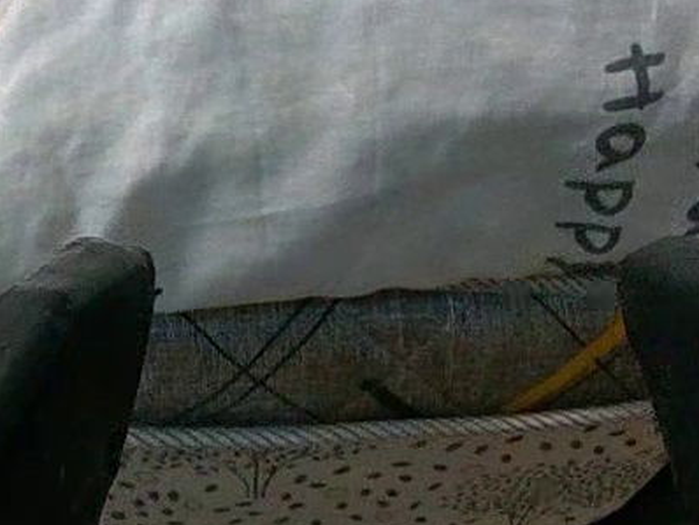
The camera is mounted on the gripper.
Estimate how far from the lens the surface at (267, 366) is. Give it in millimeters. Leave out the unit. 266
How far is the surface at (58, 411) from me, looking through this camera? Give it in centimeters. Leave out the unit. 6.9
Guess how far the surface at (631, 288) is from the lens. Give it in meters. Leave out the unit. 0.102
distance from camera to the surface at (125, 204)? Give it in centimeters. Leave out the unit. 19.1
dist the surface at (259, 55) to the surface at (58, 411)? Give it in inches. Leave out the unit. 5.4
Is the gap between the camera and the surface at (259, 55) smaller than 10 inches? Yes.
